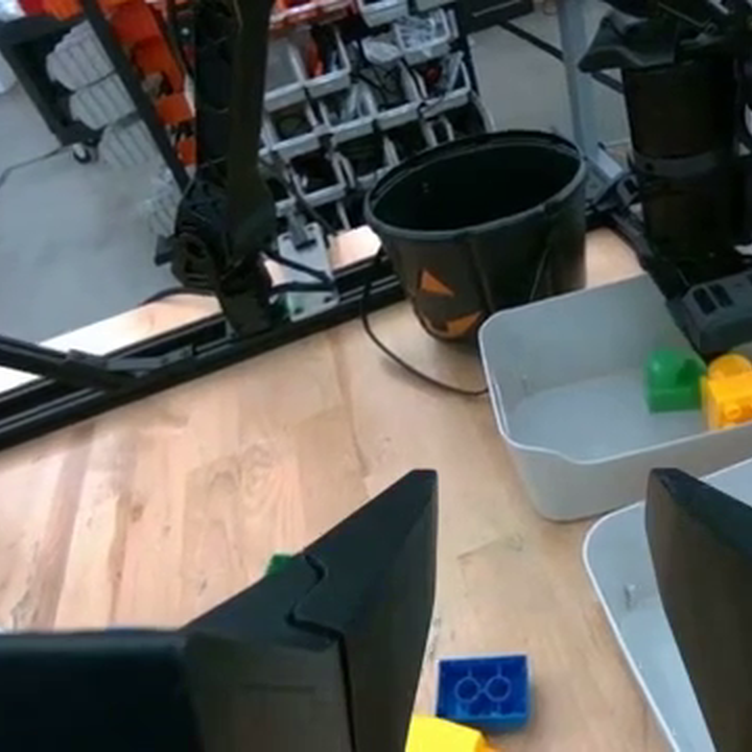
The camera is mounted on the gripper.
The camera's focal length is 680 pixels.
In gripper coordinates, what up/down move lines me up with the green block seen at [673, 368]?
Down: 10.0 centimetres
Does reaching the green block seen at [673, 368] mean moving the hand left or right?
Right
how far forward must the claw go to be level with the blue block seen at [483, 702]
16.7 centimetres
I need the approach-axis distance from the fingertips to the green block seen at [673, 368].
34.1 centimetres
